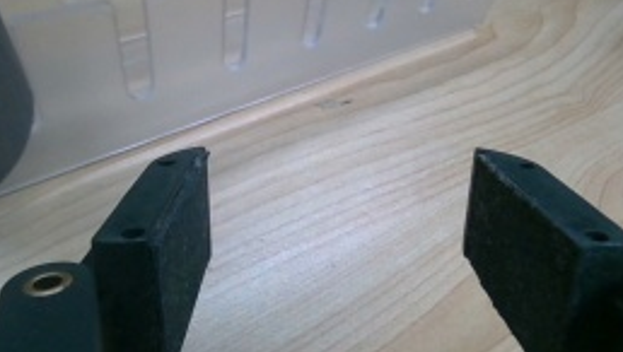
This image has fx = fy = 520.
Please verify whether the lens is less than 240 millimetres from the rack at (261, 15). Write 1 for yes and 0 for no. 1
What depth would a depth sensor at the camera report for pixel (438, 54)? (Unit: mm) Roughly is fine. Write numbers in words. two hundred ninety-one millimetres
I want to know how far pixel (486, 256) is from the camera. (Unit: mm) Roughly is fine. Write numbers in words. ninety-six millimetres
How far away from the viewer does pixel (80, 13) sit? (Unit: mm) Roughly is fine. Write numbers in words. one hundred forty-three millimetres
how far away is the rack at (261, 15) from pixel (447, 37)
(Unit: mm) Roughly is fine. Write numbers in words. one hundred fifty-two millimetres
